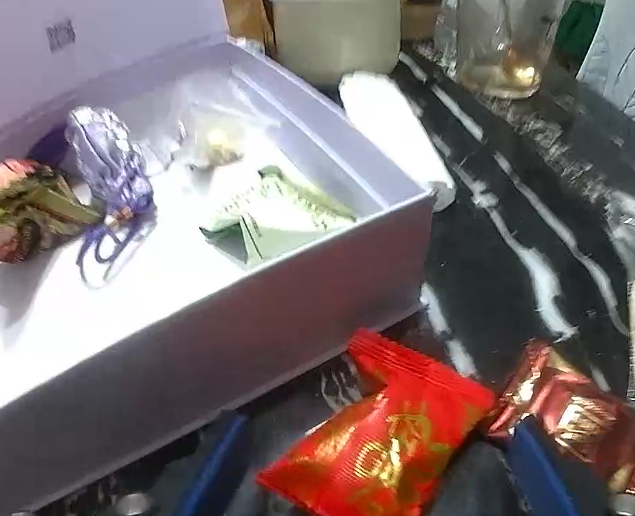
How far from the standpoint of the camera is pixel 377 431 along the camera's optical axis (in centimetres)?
10.6

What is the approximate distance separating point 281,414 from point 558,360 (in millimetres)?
102

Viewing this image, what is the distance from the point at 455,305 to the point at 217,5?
0.249 m

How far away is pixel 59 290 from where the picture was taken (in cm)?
19.4

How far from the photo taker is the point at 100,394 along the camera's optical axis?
108mm

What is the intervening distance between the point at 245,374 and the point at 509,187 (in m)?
0.173

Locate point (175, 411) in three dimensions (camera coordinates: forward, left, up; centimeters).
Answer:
(13.0, 4.8, -4.9)

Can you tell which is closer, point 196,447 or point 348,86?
point 196,447

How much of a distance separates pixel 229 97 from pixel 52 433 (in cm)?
23.9

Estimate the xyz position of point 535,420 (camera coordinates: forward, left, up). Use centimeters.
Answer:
(9.6, -5.7, -4.2)

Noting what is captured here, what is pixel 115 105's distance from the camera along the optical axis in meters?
0.256

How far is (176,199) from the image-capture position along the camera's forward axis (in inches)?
9.10

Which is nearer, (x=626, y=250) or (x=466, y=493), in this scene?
(x=466, y=493)

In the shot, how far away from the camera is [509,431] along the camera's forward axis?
0.407 feet

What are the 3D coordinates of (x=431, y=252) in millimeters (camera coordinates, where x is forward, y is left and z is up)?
(190, -52, 3)

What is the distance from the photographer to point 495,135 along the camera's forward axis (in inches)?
10.16

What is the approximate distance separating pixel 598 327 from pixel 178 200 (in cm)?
22.1

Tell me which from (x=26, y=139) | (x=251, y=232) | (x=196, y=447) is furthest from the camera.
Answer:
(x=26, y=139)

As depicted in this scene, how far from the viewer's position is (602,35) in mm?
321

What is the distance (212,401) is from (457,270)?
0.382 ft

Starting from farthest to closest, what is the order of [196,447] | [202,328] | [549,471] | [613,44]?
[613,44]
[196,447]
[202,328]
[549,471]

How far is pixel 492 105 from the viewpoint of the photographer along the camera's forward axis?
0.949 ft
